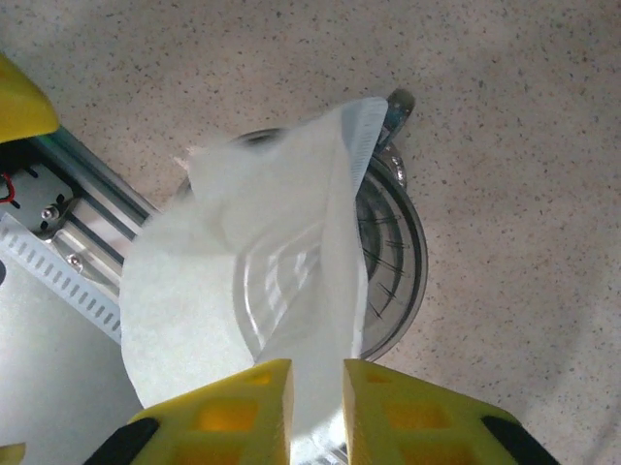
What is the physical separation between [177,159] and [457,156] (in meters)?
0.230

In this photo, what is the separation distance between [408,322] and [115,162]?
0.978 ft

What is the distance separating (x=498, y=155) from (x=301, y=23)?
177 millimetres

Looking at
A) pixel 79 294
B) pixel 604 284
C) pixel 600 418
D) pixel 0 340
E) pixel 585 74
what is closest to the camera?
pixel 585 74

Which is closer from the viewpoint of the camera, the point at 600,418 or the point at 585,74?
the point at 585,74

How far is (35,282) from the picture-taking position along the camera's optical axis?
1.285ft

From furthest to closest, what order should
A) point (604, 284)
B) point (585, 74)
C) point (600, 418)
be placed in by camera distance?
point (600, 418)
point (604, 284)
point (585, 74)

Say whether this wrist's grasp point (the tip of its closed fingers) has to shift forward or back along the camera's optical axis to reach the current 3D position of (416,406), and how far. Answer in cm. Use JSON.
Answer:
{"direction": "back", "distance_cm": 2.2}

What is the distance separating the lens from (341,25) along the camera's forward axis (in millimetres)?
274

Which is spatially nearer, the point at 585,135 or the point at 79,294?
the point at 585,135

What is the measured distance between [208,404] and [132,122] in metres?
0.312

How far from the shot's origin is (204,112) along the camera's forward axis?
309mm

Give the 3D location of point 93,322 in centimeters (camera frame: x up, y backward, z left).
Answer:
(-9.0, -39.5, 22.9)

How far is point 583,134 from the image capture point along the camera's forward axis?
0.889 feet

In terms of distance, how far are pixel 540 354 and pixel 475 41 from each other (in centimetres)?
26.3

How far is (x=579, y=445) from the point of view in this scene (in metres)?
0.350

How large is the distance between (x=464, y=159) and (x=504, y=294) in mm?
121

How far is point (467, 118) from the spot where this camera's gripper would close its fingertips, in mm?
251

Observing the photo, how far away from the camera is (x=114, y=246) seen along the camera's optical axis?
0.363 m

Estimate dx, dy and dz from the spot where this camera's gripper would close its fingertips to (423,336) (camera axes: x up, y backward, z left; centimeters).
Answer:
(-5.6, -24.8, -9.9)

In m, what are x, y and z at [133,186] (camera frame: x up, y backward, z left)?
(0.045, -0.339, 0.160)

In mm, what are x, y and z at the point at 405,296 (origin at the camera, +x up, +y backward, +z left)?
(-24, -150, -37)

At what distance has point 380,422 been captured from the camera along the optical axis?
6.2 centimetres

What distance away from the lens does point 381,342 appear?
6.13 inches

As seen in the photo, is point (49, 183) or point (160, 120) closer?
point (160, 120)

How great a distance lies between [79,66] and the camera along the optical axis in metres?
0.313

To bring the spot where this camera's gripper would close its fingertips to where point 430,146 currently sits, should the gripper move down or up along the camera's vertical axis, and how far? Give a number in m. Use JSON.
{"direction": "up", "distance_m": 0.103}
